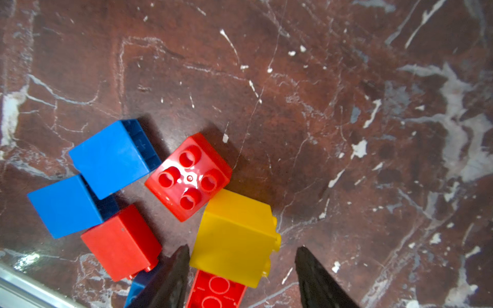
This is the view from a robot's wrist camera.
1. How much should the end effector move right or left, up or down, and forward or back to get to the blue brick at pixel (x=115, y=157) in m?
The arm brings its fingertips to the blue brick at pixel (x=115, y=157) by translating the gripper 0.070m to the left, 0.041m up and 0.028m forward.
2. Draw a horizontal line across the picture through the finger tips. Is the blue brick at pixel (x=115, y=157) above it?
Yes.
